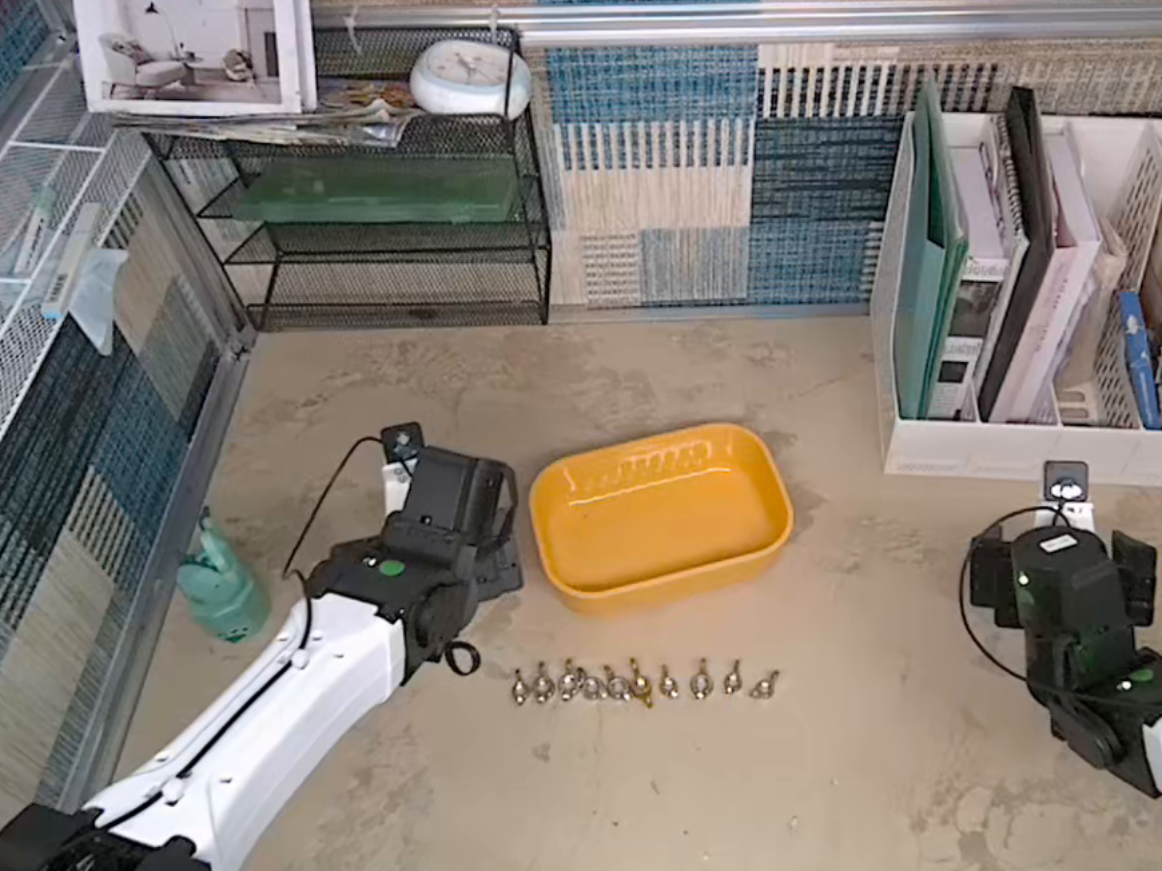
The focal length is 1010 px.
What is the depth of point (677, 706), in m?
0.92
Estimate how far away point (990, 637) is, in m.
0.96
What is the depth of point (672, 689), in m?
0.92
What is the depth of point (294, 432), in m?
1.13
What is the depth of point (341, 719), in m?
0.55
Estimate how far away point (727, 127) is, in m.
1.08
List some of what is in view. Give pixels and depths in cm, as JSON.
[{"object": "black wire shelf rack", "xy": [303, 210], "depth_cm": 93.9}, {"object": "green spray bottle", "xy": [230, 604], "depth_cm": 92.9}, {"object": "green folder", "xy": [935, 258], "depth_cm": 84.9}, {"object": "black binder", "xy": [1021, 106], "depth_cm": 97.0}, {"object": "white file organizer box", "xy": [1049, 290], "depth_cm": 88.1}, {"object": "white round clock", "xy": [448, 74], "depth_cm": 91.3}]
